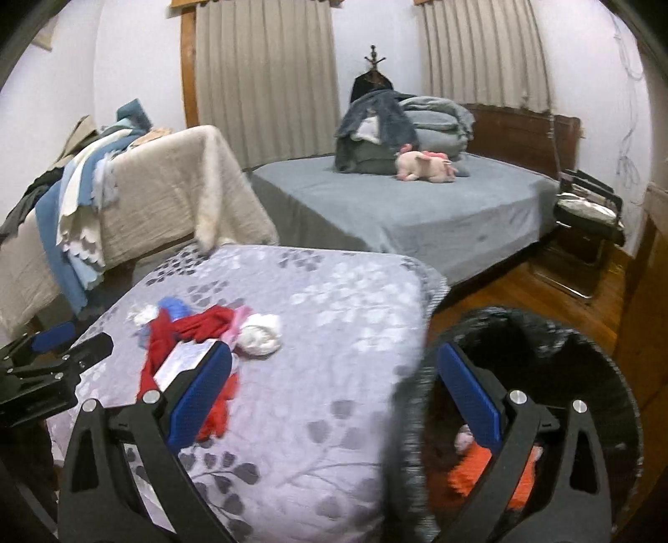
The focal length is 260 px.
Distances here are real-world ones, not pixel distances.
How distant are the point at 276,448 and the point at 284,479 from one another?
0.107 ft

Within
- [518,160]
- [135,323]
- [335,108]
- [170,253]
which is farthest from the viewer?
[335,108]

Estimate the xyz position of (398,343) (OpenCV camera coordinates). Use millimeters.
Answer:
(73, 81, 283)

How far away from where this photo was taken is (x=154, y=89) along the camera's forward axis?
145.1 cm

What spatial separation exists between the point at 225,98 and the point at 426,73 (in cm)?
218.7

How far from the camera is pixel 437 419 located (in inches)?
7.90

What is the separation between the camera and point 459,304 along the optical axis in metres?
1.056

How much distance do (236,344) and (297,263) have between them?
0.222 meters

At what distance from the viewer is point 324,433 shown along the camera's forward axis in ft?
0.663

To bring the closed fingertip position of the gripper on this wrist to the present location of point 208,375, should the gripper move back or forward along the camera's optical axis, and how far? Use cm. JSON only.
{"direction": "back", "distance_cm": 4.4}

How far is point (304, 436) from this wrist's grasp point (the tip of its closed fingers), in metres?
0.137

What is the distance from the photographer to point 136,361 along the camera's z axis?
0.277 m

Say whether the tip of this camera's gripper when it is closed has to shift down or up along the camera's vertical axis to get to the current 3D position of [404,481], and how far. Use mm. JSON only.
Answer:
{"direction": "down", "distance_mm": 110}

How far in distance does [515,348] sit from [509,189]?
1.182 m

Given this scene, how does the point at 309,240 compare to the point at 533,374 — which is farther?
the point at 309,240

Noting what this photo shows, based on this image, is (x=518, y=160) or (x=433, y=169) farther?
(x=518, y=160)

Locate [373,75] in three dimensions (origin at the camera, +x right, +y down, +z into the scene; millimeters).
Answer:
(428, -2213, 2210)

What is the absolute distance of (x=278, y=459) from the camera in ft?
0.591

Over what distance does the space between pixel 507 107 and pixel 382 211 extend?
6.790 ft

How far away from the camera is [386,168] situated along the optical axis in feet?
4.509

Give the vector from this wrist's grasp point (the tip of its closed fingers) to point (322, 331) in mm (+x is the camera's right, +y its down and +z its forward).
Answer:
(-17, 36, 190)

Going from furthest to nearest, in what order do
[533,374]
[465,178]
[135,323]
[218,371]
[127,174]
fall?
[465,178] → [127,174] → [135,323] → [533,374] → [218,371]

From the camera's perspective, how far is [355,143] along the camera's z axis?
136.2 cm

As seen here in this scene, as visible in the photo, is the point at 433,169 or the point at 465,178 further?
the point at 465,178

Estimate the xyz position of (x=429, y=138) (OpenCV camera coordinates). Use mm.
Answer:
(518, -739, 1195)

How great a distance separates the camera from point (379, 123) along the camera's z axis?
4.069 ft

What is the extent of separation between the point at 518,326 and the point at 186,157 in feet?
2.340
